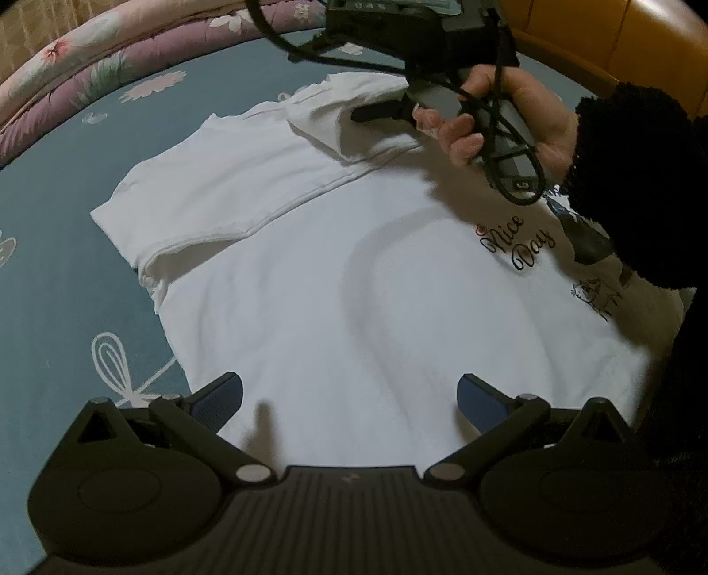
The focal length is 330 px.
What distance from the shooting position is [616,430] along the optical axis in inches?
2.51

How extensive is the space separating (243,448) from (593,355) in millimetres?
245

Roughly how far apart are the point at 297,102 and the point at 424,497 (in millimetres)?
431

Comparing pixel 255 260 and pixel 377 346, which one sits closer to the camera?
pixel 377 346

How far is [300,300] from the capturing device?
212 mm

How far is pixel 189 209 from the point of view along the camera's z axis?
25.3cm

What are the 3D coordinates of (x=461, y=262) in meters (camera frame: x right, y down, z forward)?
(0.083, -0.027, 0.231)

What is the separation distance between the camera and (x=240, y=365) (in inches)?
7.38

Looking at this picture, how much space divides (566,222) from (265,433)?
1.022ft

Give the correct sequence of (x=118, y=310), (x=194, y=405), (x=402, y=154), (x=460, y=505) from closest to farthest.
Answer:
1. (x=460, y=505)
2. (x=194, y=405)
3. (x=118, y=310)
4. (x=402, y=154)

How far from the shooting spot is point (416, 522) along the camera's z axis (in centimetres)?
4.7

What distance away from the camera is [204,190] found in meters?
0.27

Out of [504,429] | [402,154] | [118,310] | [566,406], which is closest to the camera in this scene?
[504,429]

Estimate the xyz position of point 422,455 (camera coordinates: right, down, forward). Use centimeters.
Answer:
(4.1, 8.6, 16.3)

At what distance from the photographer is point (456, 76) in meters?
0.21

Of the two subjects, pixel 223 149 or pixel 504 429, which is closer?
pixel 504 429

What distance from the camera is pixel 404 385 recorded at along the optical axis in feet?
0.60

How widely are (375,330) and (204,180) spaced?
0.21m

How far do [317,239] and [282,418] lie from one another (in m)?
0.13

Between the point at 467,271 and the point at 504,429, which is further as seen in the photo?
the point at 467,271

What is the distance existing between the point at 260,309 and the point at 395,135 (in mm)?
234

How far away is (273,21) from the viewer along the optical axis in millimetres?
596

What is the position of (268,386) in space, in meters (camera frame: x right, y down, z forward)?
(-0.046, 0.051, 0.181)
